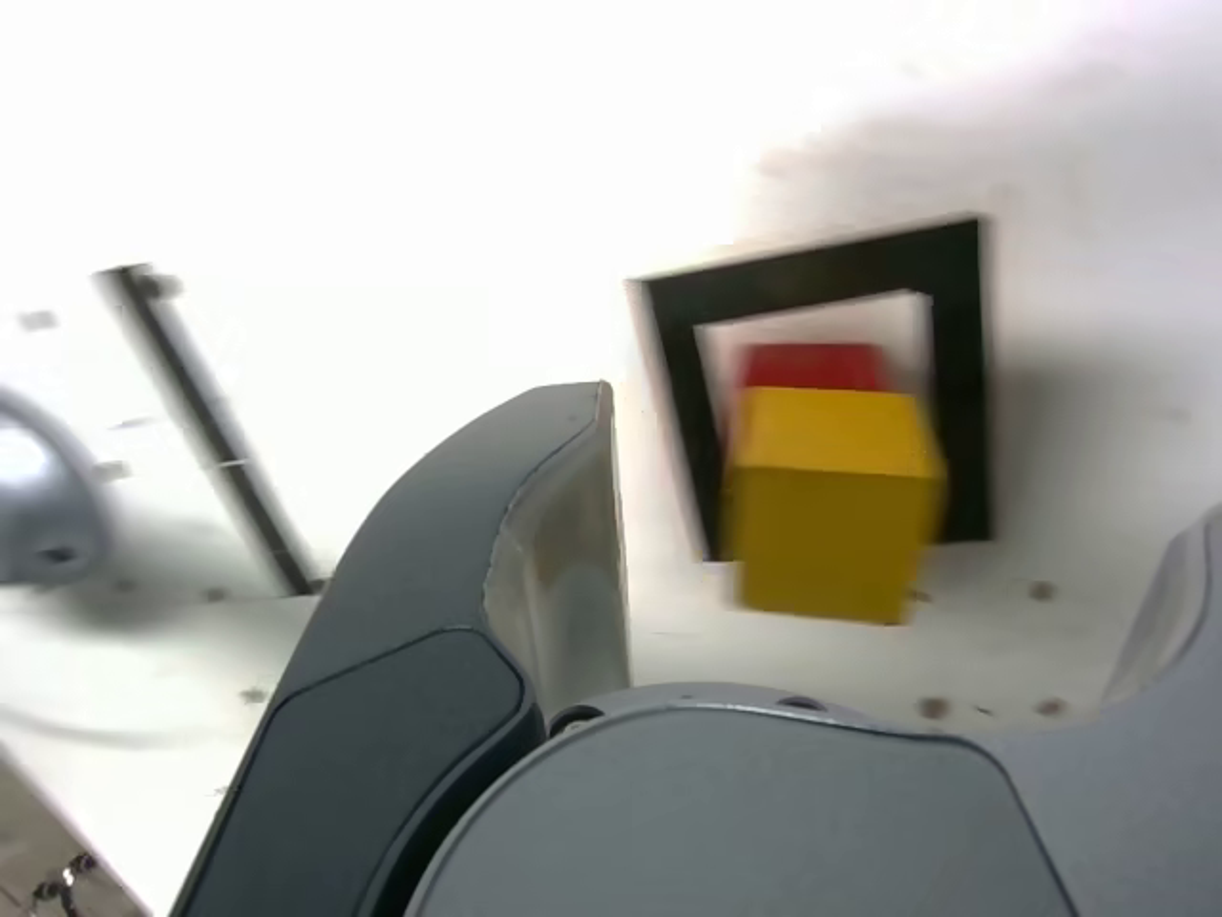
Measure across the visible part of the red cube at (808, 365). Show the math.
Actual size: about 4.1 cm
Edges: (742, 364), (887, 367)
Size in the image = sqrt((887 - 742)^2 + (367 - 364)^2) = 145 px
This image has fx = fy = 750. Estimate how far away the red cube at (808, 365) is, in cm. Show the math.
Depth = focal length * actual size / size in the image = 750 * 4.1 / 145 = 21.2 cm
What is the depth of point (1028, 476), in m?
0.228
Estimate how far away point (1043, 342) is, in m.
0.208
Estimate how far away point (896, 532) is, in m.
0.157
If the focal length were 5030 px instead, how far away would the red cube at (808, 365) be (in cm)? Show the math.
Depth = focal length * actual size / size in the image = 5030 * 4.1 / 145 = 142.2 cm
